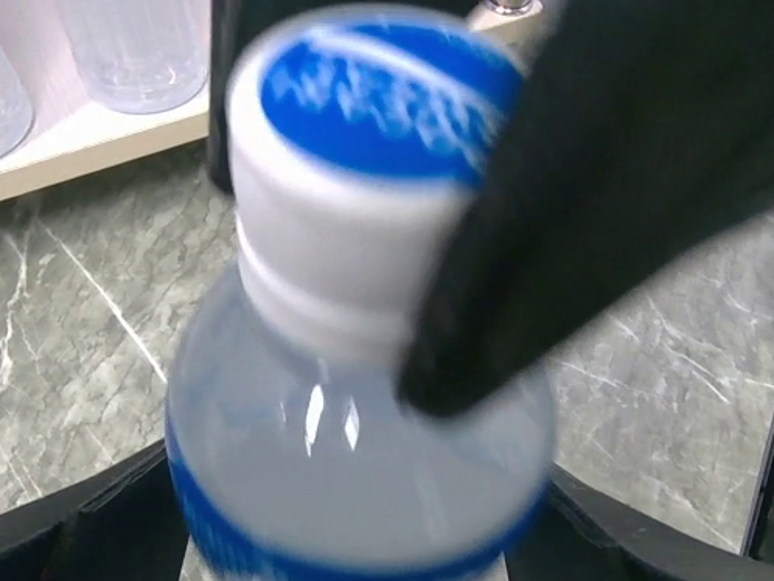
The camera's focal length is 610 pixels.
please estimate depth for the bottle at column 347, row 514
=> Approximately 7.2 cm.
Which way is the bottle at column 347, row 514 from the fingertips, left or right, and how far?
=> Should be 0.4 cm right.
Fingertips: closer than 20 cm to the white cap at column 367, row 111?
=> Yes.
